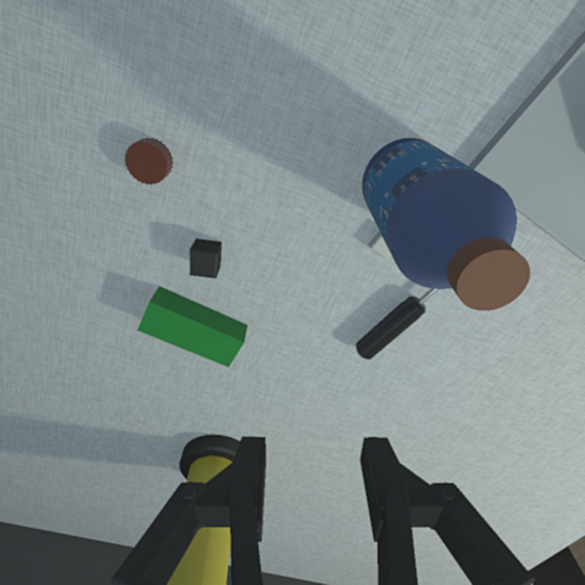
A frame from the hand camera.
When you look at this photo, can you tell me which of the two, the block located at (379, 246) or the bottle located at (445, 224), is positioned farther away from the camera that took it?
the block
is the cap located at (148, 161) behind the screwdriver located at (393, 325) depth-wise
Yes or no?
no
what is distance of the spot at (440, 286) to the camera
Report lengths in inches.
around 7.8 inches
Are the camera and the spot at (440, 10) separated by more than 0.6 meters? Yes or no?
no
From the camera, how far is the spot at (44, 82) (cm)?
around 25.9 centimeters
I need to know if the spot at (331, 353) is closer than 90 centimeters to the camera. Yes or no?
yes
